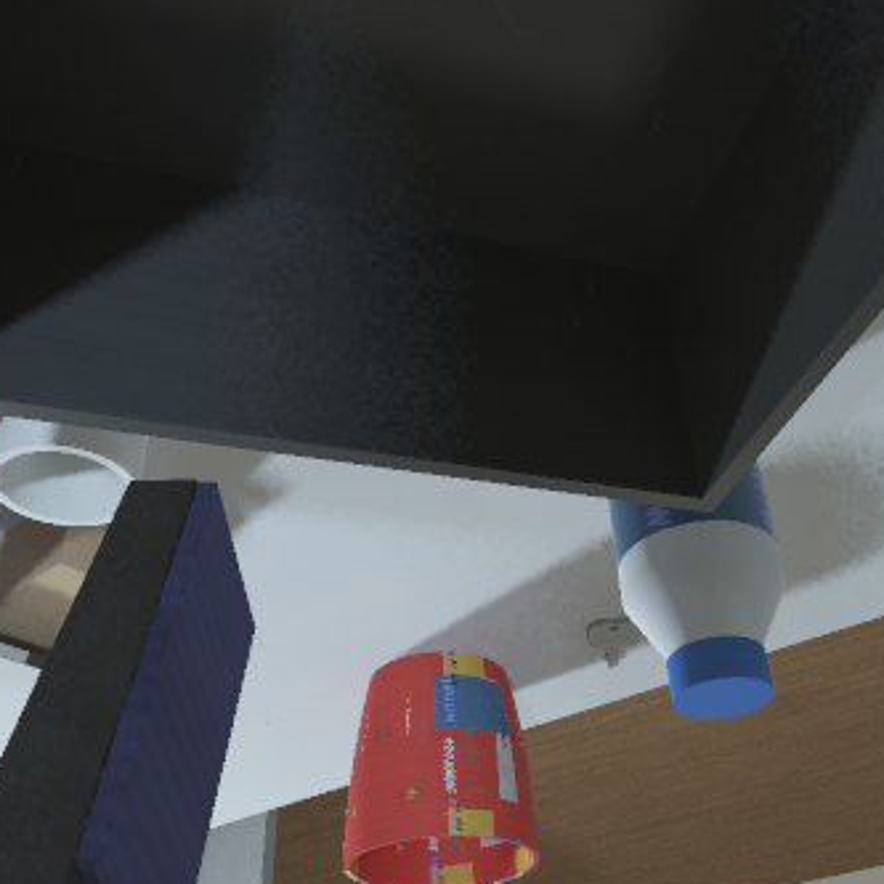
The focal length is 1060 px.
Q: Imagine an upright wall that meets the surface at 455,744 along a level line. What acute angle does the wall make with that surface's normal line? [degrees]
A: 84
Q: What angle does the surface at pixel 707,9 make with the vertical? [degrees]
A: 90
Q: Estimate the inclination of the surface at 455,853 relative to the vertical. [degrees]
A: 2
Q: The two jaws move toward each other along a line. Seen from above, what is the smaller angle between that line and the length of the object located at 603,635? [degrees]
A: 90
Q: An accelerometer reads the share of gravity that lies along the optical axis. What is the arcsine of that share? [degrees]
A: 37
